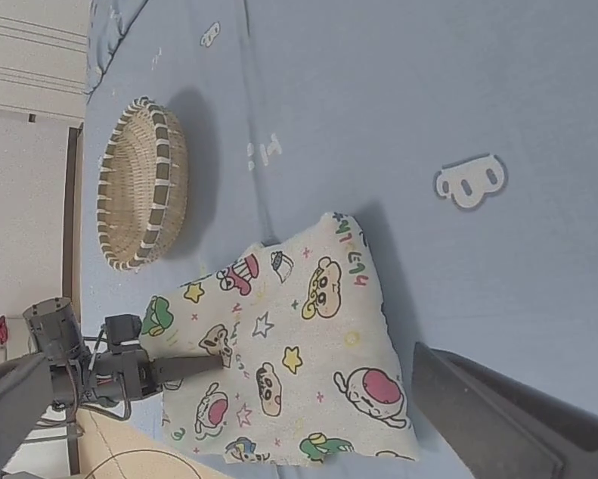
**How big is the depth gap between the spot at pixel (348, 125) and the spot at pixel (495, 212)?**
9.3 cm

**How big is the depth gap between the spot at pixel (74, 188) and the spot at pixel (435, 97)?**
265.1 cm

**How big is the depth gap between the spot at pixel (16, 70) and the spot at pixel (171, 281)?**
93.9 cm

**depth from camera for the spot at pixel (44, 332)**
35.6 cm

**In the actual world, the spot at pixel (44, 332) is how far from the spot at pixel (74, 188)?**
308.3 cm

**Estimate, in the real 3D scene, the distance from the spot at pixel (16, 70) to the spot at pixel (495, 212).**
216.0 cm

